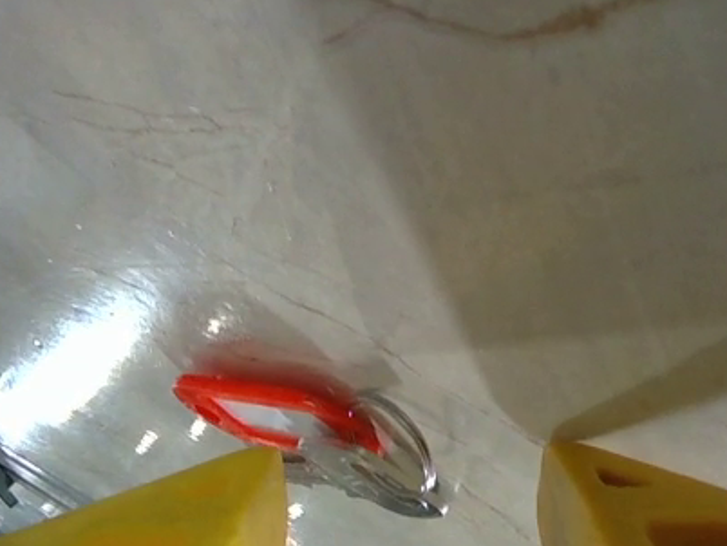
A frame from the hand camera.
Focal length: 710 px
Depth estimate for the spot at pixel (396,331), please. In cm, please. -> About 9.3 cm
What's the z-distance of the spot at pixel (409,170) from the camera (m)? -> About 0.071 m
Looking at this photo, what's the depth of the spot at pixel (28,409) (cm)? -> About 25.4 cm
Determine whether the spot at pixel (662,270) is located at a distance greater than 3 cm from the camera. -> Yes
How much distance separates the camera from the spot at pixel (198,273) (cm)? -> About 11.2 cm
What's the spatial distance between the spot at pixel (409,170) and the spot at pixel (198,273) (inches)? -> About 2.1 in
